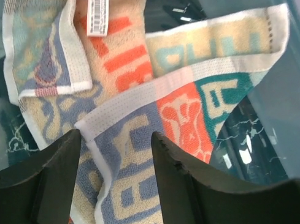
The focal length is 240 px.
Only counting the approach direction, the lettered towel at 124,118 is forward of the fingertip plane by 2.1 cm.
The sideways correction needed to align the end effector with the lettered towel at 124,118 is 0.6 cm right.
